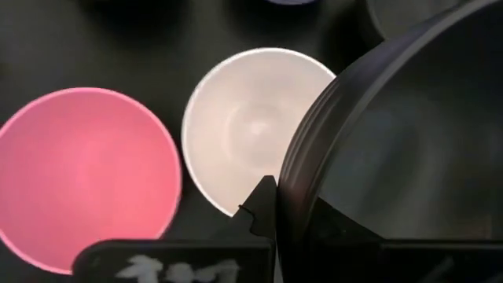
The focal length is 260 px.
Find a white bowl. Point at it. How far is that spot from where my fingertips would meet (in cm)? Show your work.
Where the fingertips would meet: at (277, 187), depth ≈ 10.9 cm
White bowl: at (255, 93), depth ≈ 25.2 cm
Forward = object depth − fingertip depth = 25.2 − 10.9 = 14.3 cm
Right of the fingertips ≈ -0.7 cm
Down from the fingertips ≈ -6.8 cm
Distance = √(forward² + right² + down²) = √(14.3² + (-0.7)² + (-6.8)²) = 15.8 cm
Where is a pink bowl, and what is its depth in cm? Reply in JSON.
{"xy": [91, 176], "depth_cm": 25.6}
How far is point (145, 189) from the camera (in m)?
0.256
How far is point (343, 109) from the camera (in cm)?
6.8
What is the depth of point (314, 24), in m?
0.287
